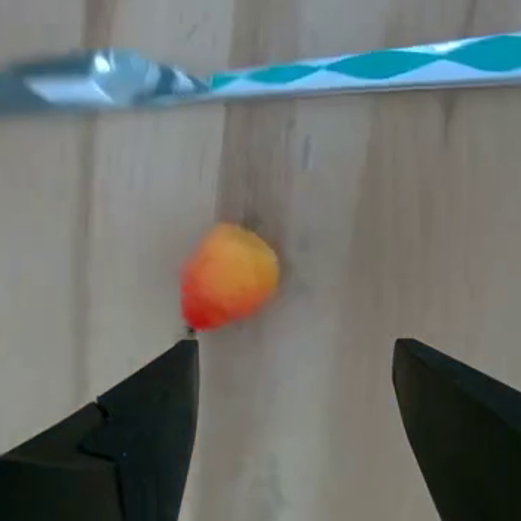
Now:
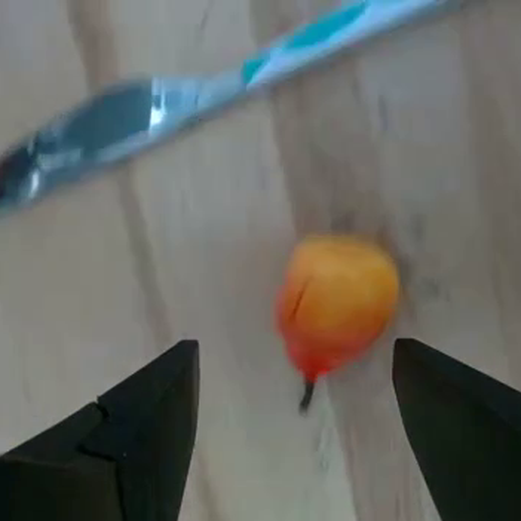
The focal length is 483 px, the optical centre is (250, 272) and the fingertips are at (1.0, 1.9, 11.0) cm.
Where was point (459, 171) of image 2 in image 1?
[345, 206]
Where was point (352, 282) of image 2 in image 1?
[245, 267]
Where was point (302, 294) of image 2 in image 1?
[204, 265]
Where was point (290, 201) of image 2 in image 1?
[217, 191]
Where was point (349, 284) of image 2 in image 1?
[243, 268]
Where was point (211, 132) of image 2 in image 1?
[172, 118]
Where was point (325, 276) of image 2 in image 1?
[227, 257]
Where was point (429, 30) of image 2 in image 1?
[354, 97]
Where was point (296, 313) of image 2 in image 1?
[196, 280]
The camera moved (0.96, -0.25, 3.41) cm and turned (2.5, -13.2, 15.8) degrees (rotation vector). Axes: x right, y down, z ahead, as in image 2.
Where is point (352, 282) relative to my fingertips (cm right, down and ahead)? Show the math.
In image 1: (245, 267)
Lens distortion: small
Corrected for the turn = (245, 267) rotated by (-2.5, 13.2, -15.8) degrees = (358, 274)
Disparity in y = 274 - 282 = -8 px, too small to triangulate
Estimated depth ≈ 10.6 cm
Right of the camera = (x - centre x) * depth / focal length = (352 - 250) * 10.6 / 483 = 2.2 cm
Down from the camera = (y - centre y) * depth / focal length = (282 - 272) * 10.6 / 483 = 0.2 cm
Offset = (right, down, depth) - fingertips = (2.2, 0.2, 10.6) - (1.0, 1.9, 11.0) = (1.2, -1.7, -0.4) cm
If I closed now, would that point be between the fingertips? maybe
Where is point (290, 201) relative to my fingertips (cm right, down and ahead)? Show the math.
In image 1: (217, 191)
Lens distortion: small
Corrected for the turn = (217, 191) rotated by (-2.5, 13.2, -15.8) degrees = (309, 209)
Disparity in x = 309 - 290 = 19 px
Pixels from centre = 309 - 250 = 59 px
Depth = (focal length * move right - pixels from centre * move ahead) / disparity = (483 * 0.96 - 59 * 3.41) / 19 = (463.68 - 201.19) / 19 = 262.49 / 19 = 13.8 cm
Right of the camera = (x - centre x) * depth / focal length = (290 - 250) * 13.8 / 483 = 1.1 cm
Down from the camera = (y - centre y) * depth / focal length = (201 - 272) * 13.8 / 483 = -2.0 cm
Offset = (right, down, depth) - fingertips = (1.1, -2.0, 13.8) - (1.0, 1.9, 11.0) = (0.1, -3.9, 2.8) cm
If I closed now, would that point be between the fingertips? no
